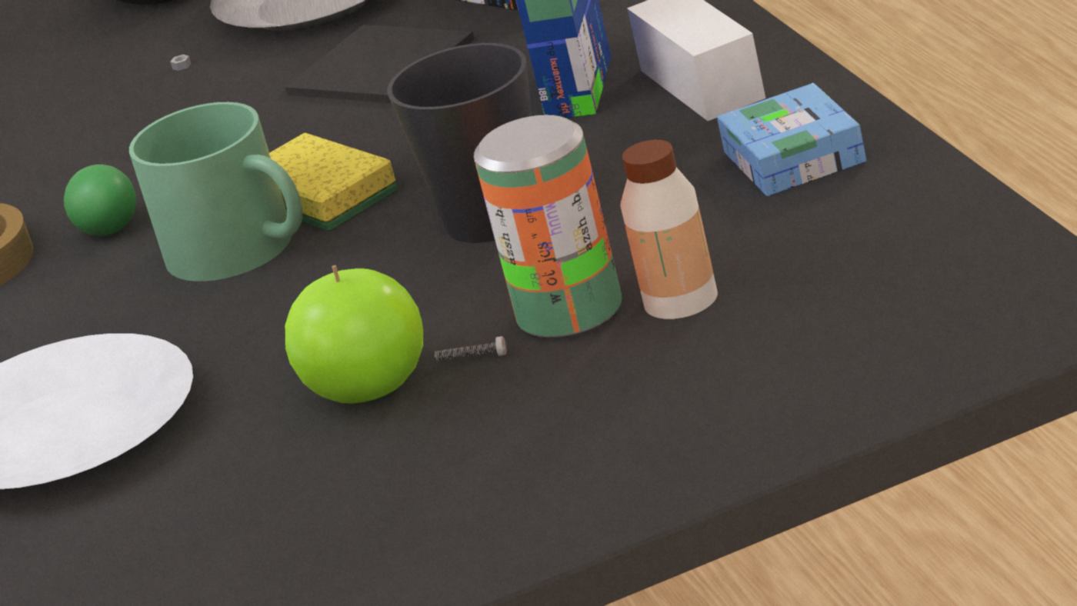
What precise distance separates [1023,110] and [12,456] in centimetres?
189.5

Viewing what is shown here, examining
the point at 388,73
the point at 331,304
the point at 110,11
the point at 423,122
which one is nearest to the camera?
the point at 331,304

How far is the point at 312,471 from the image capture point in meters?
1.724

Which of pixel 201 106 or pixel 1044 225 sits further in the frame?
pixel 201 106

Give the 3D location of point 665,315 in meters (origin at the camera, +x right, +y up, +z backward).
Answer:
(0.076, -0.008, -1.786)

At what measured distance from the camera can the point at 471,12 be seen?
7.405 feet

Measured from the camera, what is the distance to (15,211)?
6.790ft

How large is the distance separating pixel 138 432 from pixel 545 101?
0.424 metres

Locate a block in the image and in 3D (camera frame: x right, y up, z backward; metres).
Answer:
(697, 54), at (0.106, 0.165, -1.984)

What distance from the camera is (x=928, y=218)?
5.979ft

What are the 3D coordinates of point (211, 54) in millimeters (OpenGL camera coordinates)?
(-252, 191, -2298)

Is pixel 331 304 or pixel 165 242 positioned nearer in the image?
pixel 331 304

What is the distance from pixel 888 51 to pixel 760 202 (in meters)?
1.822

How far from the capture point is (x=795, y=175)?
1.893 meters

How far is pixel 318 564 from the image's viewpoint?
1636 mm

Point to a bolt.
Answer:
(474, 350)

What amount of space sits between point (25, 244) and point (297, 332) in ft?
1.213

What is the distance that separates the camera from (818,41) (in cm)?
374.0

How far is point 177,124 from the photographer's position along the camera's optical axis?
6.553ft
